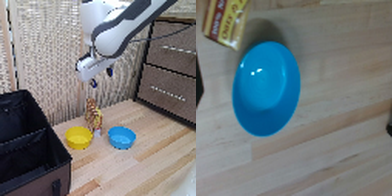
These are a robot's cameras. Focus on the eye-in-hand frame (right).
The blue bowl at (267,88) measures 13.7 centimeters across.
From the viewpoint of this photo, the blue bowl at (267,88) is 42.2 centimeters away.
